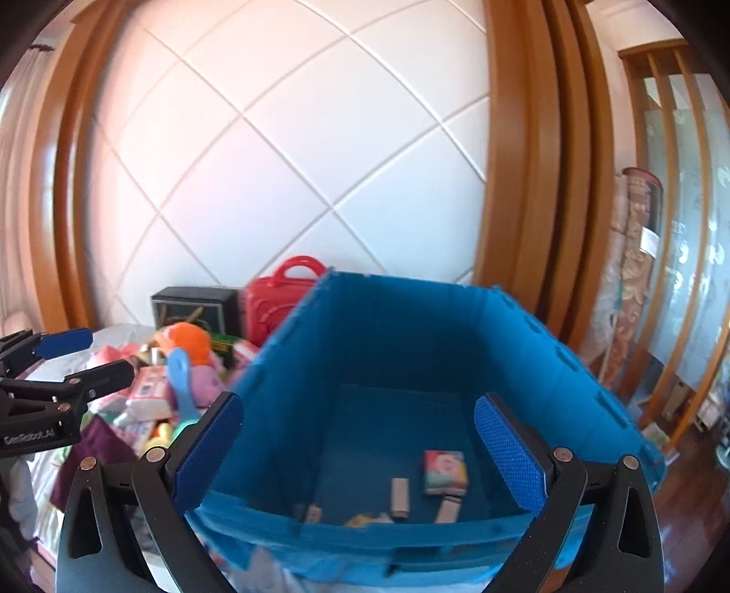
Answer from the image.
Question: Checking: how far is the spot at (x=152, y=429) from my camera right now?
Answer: Estimated at 36.3 centimetres.

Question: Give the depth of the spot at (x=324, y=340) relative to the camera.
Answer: The camera is 50.7 centimetres from the spot at (x=324, y=340).

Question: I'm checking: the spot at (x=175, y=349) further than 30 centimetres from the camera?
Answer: Yes.

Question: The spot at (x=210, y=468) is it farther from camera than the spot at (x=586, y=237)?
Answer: No.

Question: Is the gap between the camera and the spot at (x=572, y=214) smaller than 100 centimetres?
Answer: Yes.

